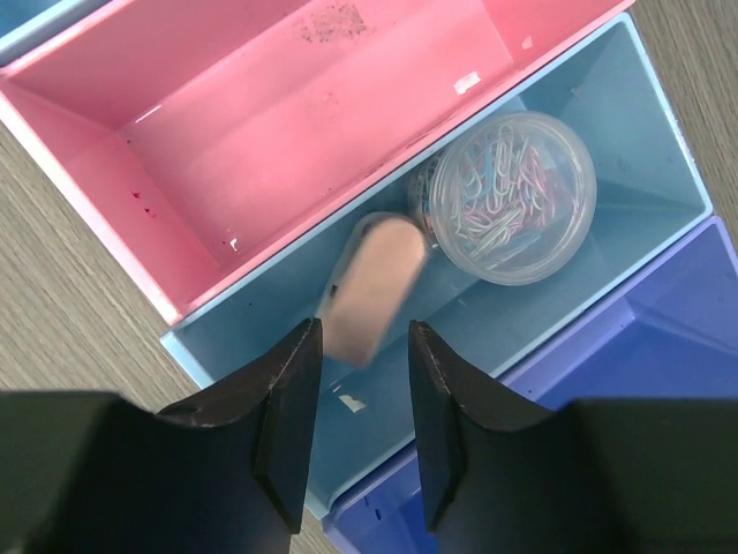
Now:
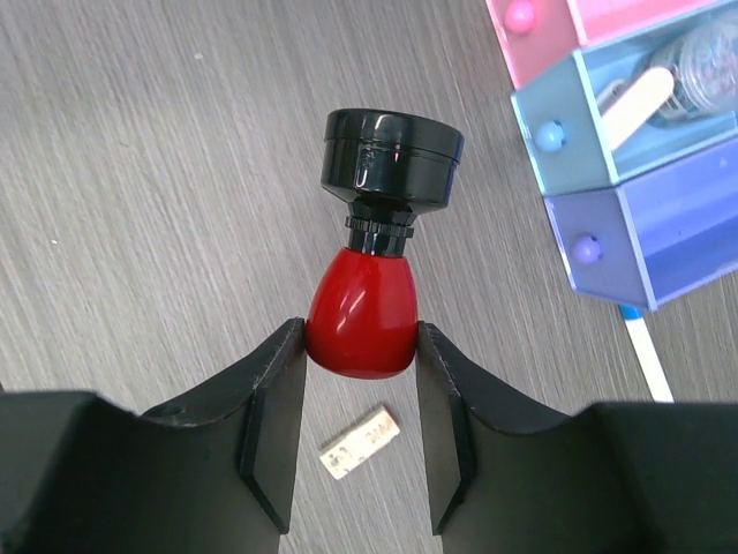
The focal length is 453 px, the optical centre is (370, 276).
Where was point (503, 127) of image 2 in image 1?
hidden
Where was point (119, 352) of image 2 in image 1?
out of view
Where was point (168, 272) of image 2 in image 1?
out of view
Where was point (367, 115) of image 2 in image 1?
moved
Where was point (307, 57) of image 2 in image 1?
out of view
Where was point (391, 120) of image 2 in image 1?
moved
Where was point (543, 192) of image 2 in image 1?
hidden
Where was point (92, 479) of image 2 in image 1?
on the gripper
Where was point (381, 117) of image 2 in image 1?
moved
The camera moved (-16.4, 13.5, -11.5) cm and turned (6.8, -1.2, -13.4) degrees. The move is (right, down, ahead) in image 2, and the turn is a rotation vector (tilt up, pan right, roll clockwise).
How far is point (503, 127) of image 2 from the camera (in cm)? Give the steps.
Same point in image 1: hidden, so can't triangulate
Estimated depth ≈ 31.0 cm
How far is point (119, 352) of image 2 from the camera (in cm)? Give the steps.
Same point in image 1: out of view, so can't triangulate
Estimated depth ≈ 28.4 cm
